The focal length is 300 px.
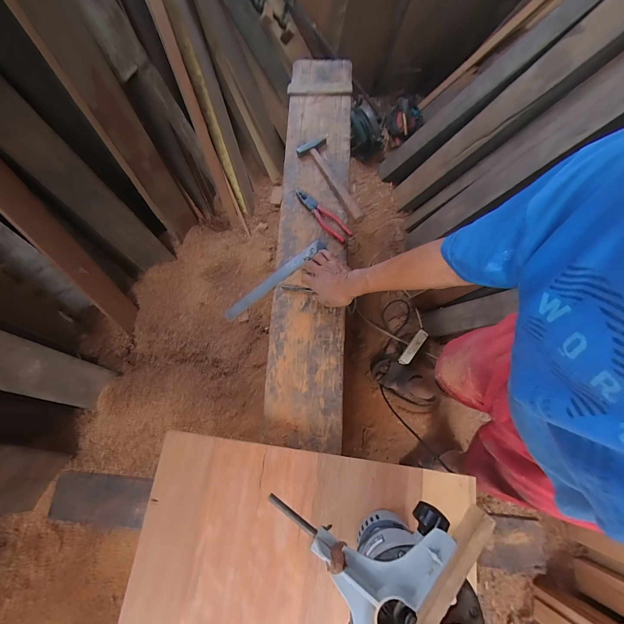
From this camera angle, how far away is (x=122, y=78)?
750mm

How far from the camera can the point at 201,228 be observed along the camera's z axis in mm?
1121

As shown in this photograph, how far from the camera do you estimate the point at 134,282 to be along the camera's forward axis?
1014 mm

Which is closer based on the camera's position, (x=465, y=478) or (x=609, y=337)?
(x=609, y=337)

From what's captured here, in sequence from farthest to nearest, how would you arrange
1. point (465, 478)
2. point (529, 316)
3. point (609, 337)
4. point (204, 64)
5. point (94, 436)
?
point (204, 64), point (94, 436), point (465, 478), point (529, 316), point (609, 337)

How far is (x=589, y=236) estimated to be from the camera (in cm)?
23.0

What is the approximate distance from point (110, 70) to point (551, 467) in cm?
121.9

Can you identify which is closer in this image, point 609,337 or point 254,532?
point 609,337

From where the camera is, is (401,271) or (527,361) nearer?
(527,361)

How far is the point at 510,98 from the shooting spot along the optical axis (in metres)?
0.98

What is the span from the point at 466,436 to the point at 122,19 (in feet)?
5.43

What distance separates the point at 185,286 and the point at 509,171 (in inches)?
44.62

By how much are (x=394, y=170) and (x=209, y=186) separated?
884 mm

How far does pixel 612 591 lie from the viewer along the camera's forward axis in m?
1.05

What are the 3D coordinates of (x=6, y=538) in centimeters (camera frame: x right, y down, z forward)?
(-68.3, 50.6, 67.8)

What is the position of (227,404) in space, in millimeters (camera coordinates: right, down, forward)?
(-255, 279, 918)

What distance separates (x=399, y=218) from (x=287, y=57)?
31.19 inches

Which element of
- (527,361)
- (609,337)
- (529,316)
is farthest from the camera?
(527,361)

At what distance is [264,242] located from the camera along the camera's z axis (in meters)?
1.19

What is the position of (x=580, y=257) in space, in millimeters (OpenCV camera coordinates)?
(215, -44, 242)

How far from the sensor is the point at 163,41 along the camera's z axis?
0.79 meters

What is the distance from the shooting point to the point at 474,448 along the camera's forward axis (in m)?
0.80

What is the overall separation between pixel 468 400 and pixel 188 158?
3.822 feet
